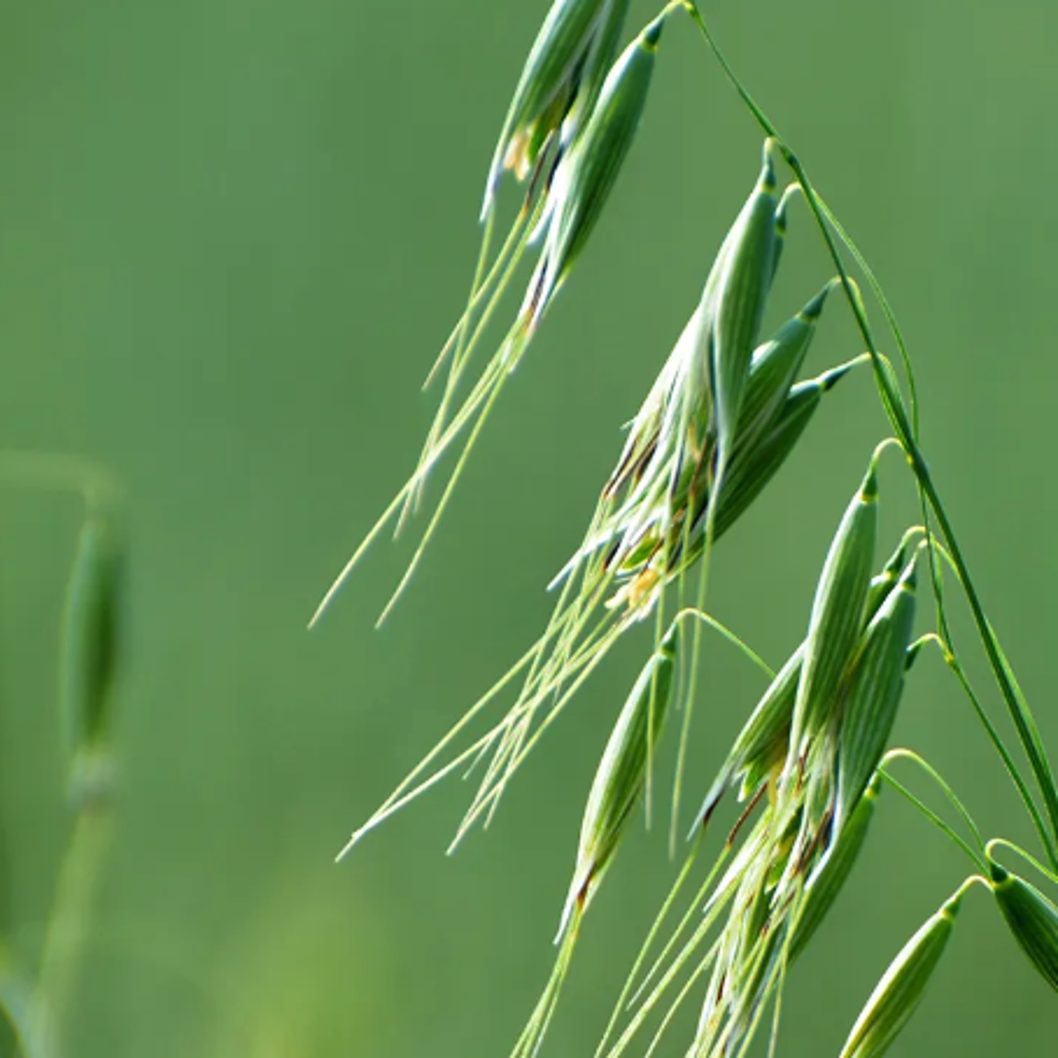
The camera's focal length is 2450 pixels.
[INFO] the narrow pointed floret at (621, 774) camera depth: 0.184 meters
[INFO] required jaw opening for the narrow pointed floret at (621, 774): 0.004 meters
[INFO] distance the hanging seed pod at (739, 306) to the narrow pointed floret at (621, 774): 0.036 meters
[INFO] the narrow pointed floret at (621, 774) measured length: 0.025 meters
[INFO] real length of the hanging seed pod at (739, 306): 0.023 meters
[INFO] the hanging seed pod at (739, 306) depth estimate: 0.173 meters
